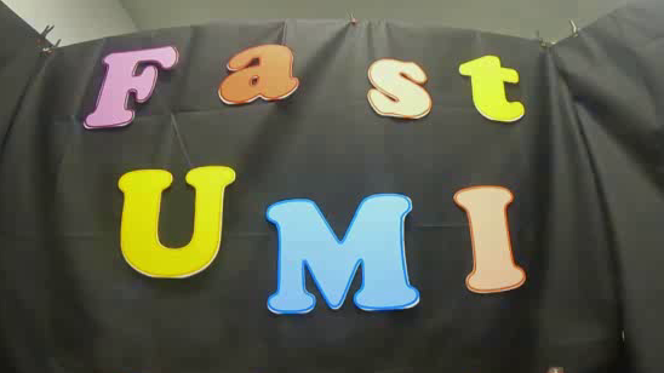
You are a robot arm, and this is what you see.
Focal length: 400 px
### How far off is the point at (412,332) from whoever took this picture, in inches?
32.3 inches

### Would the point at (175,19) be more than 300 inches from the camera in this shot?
nope

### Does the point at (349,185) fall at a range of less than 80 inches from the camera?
yep

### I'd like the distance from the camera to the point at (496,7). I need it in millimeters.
2257 millimeters

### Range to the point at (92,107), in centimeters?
107.9 centimeters

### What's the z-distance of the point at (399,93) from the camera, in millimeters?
1108 millimeters

